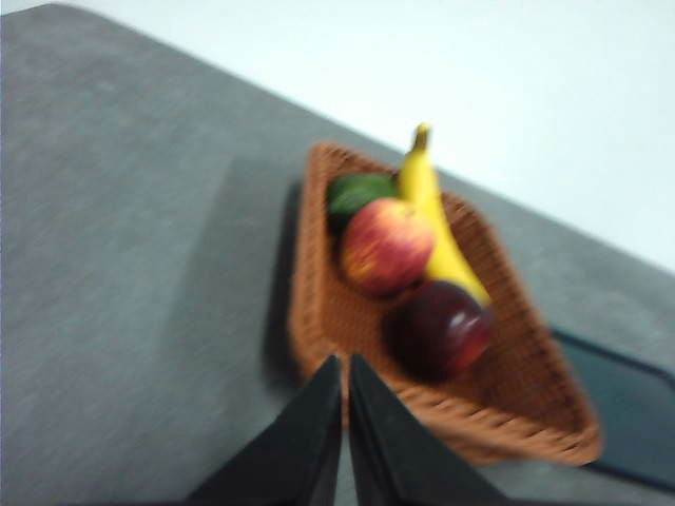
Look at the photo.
What is the direct line distance between the red-orange fruit at (385,246) and the green fruit at (358,194) in cm? Roughly 7.6 cm.
Say the depth of the red-orange fruit at (385,246). Use cm. Estimated at 34.0 cm.
What's the as-the-crow-flies distance from the plum at (443,330) to the banana at (435,211) in cm? Just about 15.3 cm.
Could you estimate how far the basket at (317,317) is from the camera in cm? The depth is 24.0 cm.
What's the camera's distance to point (243,30) in cm? The depth is 64.3 cm.
